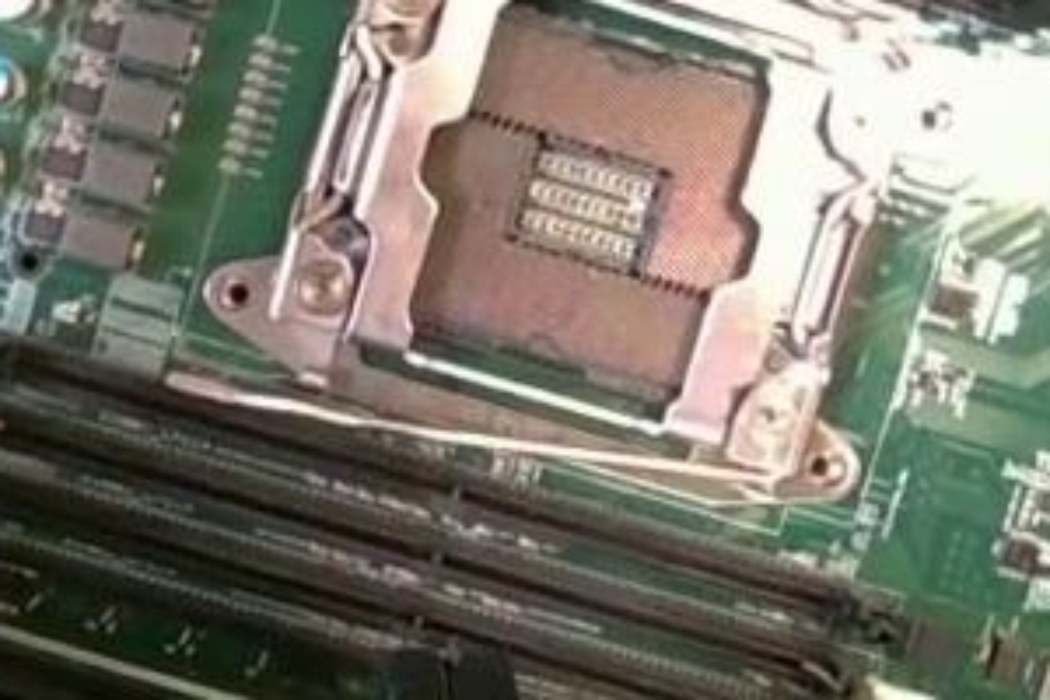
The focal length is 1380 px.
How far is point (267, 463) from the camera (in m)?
0.21
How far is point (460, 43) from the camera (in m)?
0.20
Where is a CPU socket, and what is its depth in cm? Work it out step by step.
Position in the image: (600, 173)
Opposite edges: (321, 140), (863, 248)
Span in pixels = √((863 - 321)² + (248 - 140)²) = 553 px
Actual span ≈ 8.2 cm
Distance = focal length · actual span / span in pixels = 1380 · 8.2 / 553 = 20.5 cm
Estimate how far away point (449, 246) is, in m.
0.21
